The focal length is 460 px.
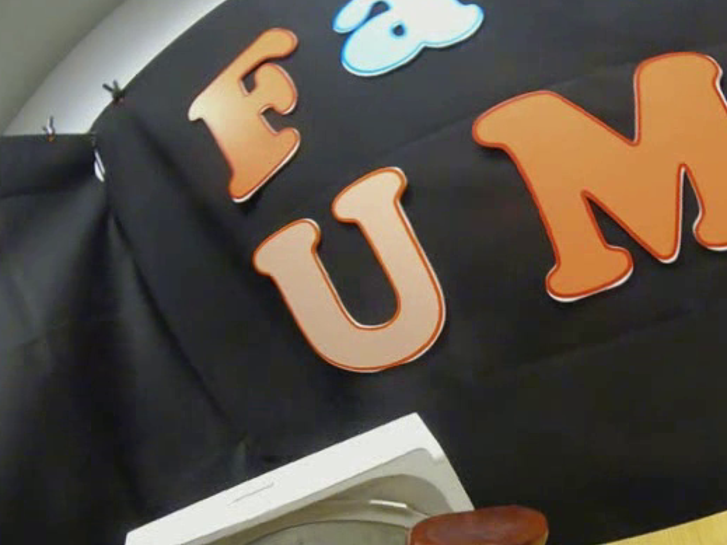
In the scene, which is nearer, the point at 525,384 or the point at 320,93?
the point at 525,384

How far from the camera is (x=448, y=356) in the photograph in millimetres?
650

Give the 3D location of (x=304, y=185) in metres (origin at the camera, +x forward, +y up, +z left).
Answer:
(0.726, 0.164, 0.098)

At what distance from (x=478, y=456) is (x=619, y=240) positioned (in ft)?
1.433

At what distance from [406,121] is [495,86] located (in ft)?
0.464

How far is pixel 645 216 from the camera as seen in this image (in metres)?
0.507

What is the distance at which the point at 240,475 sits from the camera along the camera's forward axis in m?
0.783

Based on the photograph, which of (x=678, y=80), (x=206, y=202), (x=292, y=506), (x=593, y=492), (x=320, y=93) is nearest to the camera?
(x=292, y=506)

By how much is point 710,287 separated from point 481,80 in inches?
18.05

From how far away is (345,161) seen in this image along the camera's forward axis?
2.258ft

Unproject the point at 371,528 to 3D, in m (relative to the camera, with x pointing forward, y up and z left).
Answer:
(0.222, -0.167, 0.000)

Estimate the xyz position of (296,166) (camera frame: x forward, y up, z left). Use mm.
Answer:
(729, 204, 114)

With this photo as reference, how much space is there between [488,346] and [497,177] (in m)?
0.276

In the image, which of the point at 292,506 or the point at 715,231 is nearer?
the point at 292,506

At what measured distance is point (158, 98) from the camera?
880 millimetres

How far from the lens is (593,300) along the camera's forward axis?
54.9cm

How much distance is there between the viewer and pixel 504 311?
23.86 inches

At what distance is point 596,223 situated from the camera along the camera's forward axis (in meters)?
0.539

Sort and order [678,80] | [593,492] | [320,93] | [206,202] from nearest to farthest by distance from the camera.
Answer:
[678,80] < [593,492] < [320,93] < [206,202]

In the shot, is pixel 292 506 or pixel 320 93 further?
pixel 320 93

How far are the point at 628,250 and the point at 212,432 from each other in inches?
32.00

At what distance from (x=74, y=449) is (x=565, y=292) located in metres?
0.809

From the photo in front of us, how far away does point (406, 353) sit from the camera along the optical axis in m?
0.680
